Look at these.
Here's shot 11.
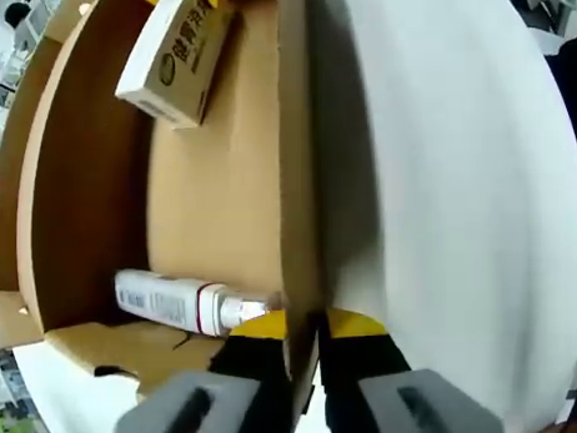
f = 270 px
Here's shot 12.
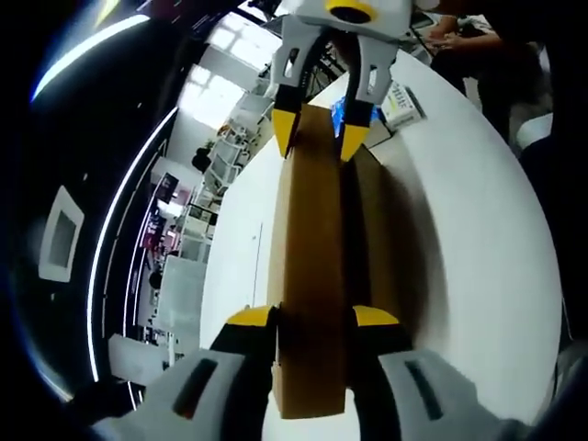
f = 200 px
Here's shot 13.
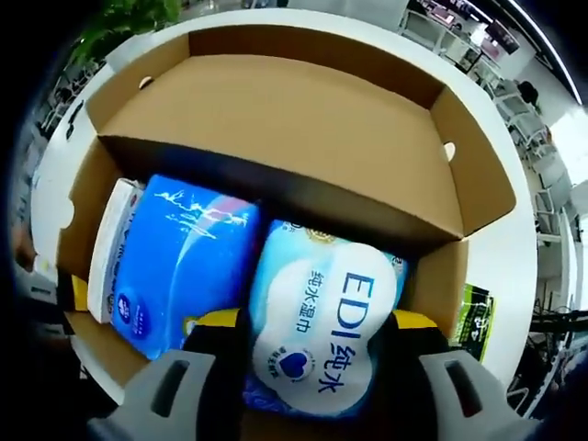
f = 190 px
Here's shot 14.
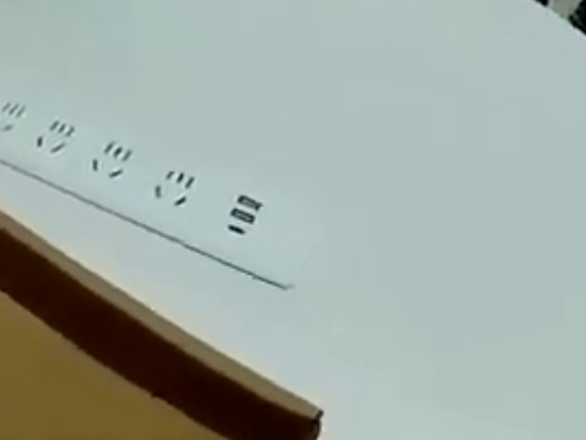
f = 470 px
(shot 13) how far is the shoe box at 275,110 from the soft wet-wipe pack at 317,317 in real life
11.7 cm
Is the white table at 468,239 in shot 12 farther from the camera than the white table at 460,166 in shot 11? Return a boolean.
True
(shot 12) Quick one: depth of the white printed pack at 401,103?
26.5 cm
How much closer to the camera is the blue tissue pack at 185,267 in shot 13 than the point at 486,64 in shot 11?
4.2 cm
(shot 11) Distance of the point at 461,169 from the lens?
13.7 cm
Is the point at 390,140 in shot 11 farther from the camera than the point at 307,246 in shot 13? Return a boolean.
True
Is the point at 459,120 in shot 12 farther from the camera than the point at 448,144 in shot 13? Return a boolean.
True
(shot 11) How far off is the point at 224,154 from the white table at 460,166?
15.4 cm
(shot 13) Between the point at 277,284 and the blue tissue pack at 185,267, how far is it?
5.4 cm
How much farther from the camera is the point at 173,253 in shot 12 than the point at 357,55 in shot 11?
190.6 cm
